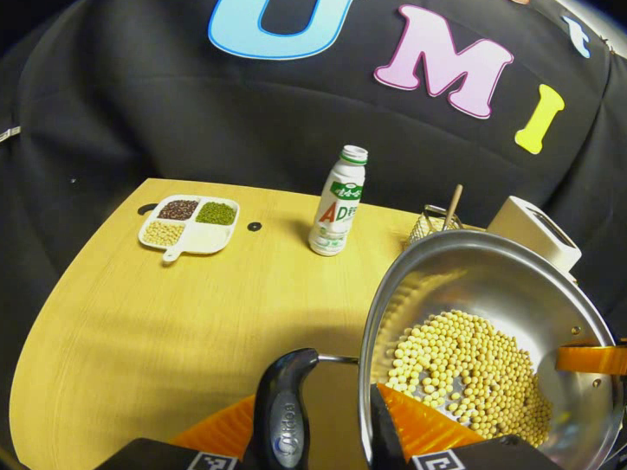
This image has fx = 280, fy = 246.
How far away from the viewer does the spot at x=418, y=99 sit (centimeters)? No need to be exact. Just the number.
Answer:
58
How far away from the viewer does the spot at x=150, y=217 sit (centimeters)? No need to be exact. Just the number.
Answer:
43
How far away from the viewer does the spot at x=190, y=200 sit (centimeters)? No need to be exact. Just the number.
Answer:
50
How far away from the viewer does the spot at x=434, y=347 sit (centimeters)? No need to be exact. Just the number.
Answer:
20
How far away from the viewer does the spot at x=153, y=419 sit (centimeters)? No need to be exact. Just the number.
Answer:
18
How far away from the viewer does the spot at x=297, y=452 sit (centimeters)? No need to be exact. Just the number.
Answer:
7
